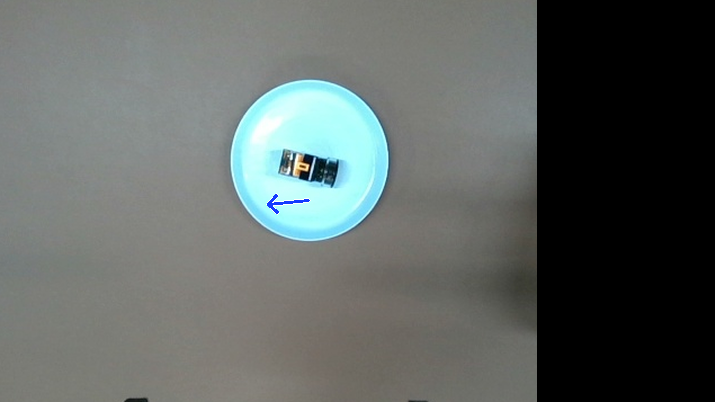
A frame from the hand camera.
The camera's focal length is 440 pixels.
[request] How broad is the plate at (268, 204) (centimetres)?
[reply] 18.7
